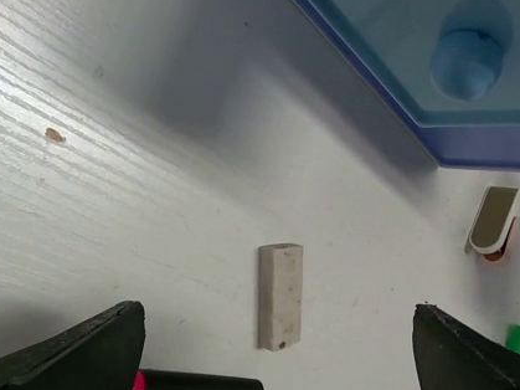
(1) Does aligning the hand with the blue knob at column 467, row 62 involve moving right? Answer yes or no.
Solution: Yes.
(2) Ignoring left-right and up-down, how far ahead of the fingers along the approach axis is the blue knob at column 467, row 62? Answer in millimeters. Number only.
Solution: 39
